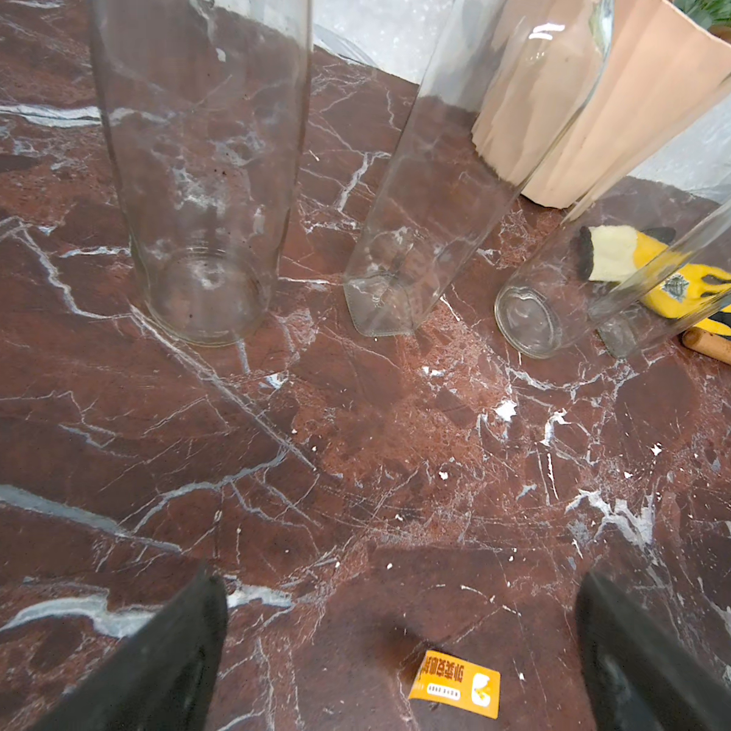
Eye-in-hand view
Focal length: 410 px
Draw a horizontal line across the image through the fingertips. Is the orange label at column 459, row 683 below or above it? In the image, the orange label at column 459, row 683 is below the fingertips.
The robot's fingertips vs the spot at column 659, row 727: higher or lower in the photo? The robot's fingertips are higher in the photo.
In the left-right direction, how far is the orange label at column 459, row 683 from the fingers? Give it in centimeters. Looks like 3.3 cm to the right.
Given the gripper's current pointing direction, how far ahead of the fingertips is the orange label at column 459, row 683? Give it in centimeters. About 6.3 cm along the axis.
